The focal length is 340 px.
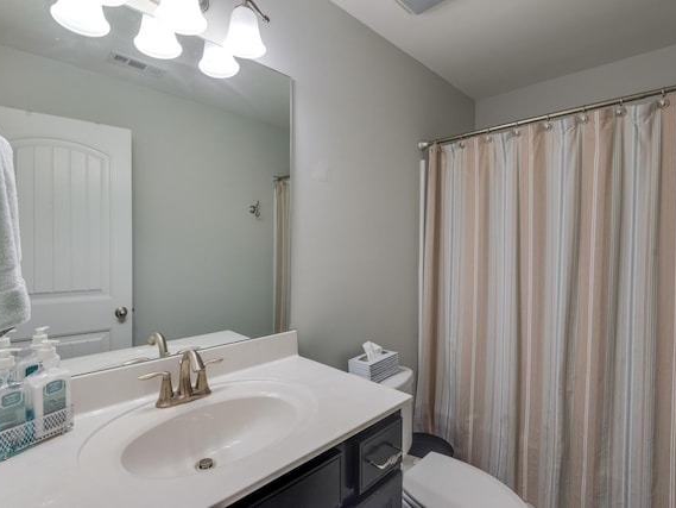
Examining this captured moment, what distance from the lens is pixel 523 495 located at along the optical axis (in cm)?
162

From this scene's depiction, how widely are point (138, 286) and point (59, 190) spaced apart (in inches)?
12.5

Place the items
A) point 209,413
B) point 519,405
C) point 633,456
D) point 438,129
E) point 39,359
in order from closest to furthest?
point 39,359, point 209,413, point 633,456, point 519,405, point 438,129

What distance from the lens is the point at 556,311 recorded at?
1.55m

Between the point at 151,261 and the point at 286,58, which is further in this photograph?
the point at 286,58

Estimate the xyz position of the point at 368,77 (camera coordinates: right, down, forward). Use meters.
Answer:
(0.14, -0.82, 1.62)

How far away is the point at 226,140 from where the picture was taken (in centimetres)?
118

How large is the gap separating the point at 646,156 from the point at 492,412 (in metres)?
1.29

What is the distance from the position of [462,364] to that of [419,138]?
1239 millimetres

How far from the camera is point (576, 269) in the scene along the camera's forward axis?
1534mm

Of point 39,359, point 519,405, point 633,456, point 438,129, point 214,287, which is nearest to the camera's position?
point 39,359

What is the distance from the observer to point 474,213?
1781 mm

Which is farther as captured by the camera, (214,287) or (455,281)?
(455,281)

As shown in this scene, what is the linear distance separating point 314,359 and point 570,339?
1129 mm

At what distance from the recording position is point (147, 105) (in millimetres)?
1012

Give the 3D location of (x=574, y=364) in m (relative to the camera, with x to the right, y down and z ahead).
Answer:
(1.02, 0.48, 1.52)

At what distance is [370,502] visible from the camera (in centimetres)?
85

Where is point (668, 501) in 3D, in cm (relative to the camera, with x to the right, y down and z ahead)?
(124, 93, 134)

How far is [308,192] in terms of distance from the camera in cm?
137

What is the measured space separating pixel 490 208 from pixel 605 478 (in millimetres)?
1243

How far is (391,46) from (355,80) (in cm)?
36

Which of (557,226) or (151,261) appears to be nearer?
(151,261)

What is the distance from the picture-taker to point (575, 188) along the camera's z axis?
151cm
